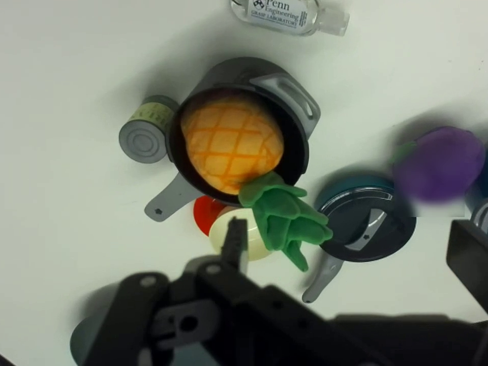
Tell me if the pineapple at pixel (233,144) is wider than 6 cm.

yes

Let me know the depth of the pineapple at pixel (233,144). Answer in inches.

approximately 11.2 in

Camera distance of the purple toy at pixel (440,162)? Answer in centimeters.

approximately 34.0 cm

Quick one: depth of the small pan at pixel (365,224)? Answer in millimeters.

approximately 402 mm

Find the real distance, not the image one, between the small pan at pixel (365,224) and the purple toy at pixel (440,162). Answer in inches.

approximately 4.1 in

